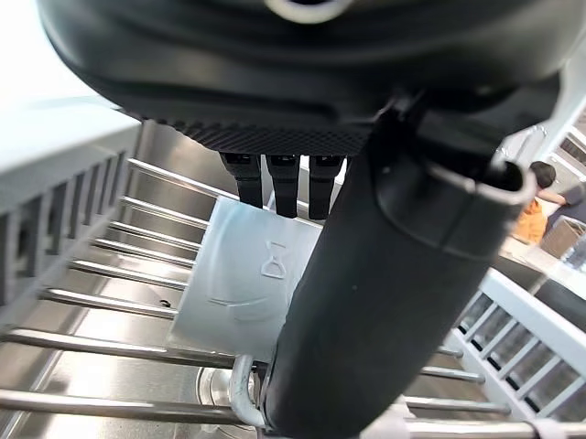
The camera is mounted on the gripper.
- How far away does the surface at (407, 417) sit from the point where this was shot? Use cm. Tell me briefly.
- Maybe 9.8 centimetres.
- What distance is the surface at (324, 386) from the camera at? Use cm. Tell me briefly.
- Somewhere near 7.0 centimetres.
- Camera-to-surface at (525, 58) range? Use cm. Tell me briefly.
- Looks like 3.9 centimetres.
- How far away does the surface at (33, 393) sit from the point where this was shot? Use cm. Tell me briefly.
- 8.1 centimetres.
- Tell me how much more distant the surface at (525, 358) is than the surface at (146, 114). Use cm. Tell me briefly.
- Close to 17.6 centimetres.
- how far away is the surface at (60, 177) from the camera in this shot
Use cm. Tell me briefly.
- About 10.8 centimetres.
